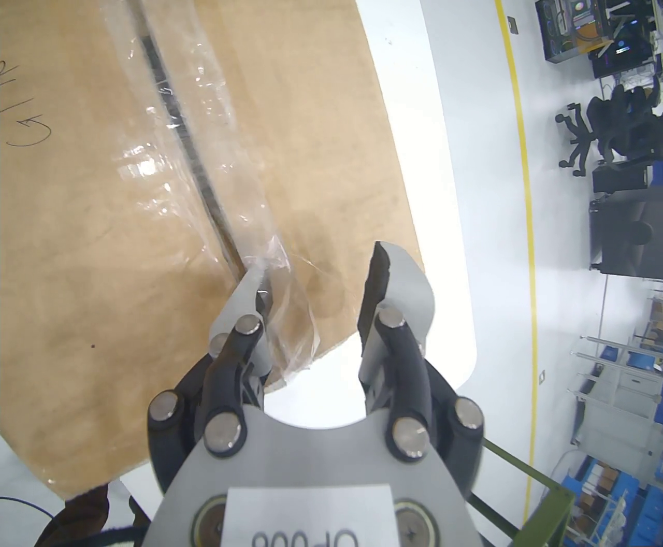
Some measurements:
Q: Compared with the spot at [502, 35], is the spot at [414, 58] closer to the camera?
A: Yes.
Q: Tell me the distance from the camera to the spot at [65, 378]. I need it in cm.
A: 9 centimeters.
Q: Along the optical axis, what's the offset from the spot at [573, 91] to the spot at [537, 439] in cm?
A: 33 centimeters.
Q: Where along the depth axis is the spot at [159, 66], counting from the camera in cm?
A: 10 centimeters.
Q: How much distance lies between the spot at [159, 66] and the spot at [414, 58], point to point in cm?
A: 42 centimeters.
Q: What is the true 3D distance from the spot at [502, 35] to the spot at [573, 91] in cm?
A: 137 centimeters.
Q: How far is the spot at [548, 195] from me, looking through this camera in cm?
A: 194 centimeters.
